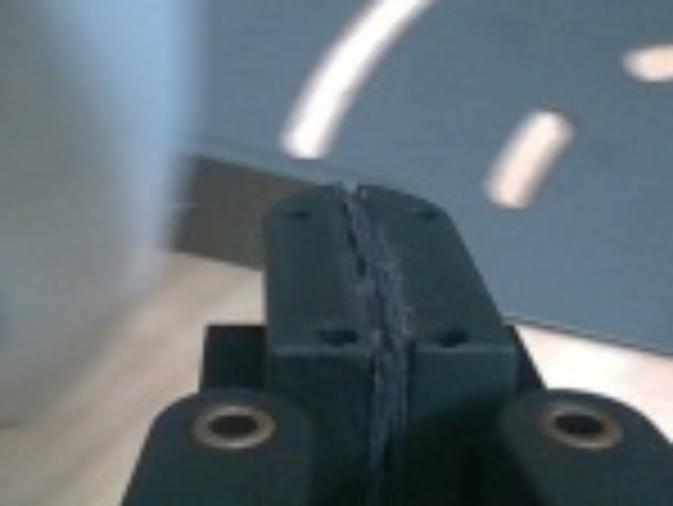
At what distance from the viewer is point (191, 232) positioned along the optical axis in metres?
0.168

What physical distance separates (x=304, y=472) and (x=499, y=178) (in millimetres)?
136

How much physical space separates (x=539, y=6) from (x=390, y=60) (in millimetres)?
38

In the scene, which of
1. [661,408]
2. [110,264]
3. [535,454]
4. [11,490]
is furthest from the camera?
[661,408]

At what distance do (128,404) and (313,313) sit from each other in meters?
0.090

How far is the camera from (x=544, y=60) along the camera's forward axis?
210 millimetres

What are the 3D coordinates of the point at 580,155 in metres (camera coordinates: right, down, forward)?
(0.049, -0.020, 0.203)

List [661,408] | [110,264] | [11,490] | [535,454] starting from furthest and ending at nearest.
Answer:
1. [661,408]
2. [11,490]
3. [110,264]
4. [535,454]

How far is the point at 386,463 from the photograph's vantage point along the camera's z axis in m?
0.084

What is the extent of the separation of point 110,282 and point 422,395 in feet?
0.131

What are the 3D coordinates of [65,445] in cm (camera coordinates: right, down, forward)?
(-4.6, 3.2, 16.2)

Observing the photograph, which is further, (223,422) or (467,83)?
(467,83)

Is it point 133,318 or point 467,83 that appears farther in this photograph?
point 467,83

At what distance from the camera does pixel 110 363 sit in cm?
16.8

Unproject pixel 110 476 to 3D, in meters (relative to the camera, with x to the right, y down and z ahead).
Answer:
(-0.038, 0.037, 0.162)

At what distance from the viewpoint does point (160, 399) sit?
0.168 metres

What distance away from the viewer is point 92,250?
0.093 metres

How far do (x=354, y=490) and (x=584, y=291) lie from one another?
0.392ft

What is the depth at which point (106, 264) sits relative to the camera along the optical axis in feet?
0.323

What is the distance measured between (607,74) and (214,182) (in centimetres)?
10.2

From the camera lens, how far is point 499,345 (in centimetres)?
8.2

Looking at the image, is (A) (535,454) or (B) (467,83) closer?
(A) (535,454)

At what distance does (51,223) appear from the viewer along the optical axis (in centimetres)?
8.4
